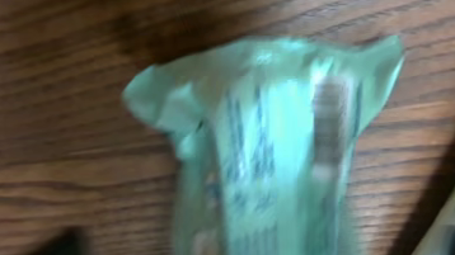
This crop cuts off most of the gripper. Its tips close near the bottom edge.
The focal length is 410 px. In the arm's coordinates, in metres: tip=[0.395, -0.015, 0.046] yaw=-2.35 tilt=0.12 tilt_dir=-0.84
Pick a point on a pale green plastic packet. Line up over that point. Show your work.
Pale green plastic packet: at (263, 105)
Going straight down, the gripper lands at: (255, 197)
Gap right in the picture ≈ 0.002 m
Gap up in the picture ≈ 0.027 m
Picture right, in the arm's axes = (cos(yaw), sin(yaw)) = (cos(-2.35), sin(-2.35)) = (-0.703, -0.711)
Picture up, in the arm's axes = (-sin(yaw), cos(yaw)) = (0.711, -0.703)
Move = gap right × picture right + gap up × picture up = 0.002 × (-0.703, -0.711) + 0.027 × (0.711, -0.703) = (0.018, -0.020) m
Goal = tip + move = (0.395, -0.015) + (0.018, -0.020) = (0.413, -0.035) m
Length of the move = √(0.018² + (-0.020)²) = 0.027 m
Lined up already (within 0.02 m)? 0.027 ≥ 0.02, so no
